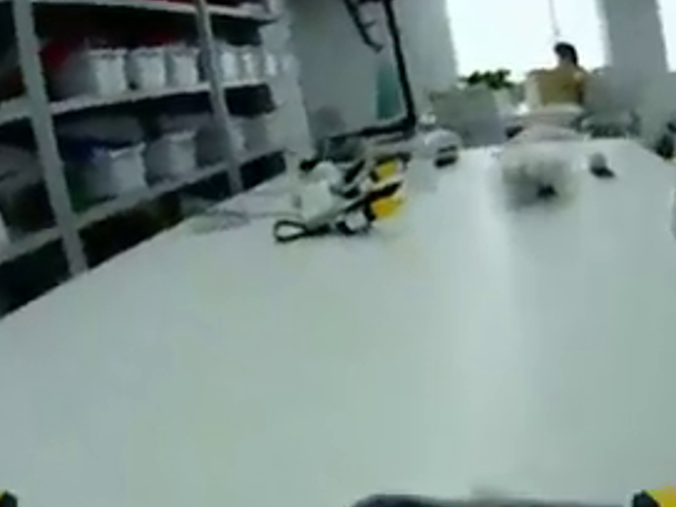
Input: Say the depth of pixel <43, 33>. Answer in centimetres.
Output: 252.1 centimetres
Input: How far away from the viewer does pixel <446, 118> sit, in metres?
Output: 2.766 metres
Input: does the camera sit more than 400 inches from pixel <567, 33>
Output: no
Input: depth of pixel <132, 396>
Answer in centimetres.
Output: 47.7 centimetres
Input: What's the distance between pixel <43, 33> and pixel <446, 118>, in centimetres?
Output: 235.6 centimetres
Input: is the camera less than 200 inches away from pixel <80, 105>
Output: yes
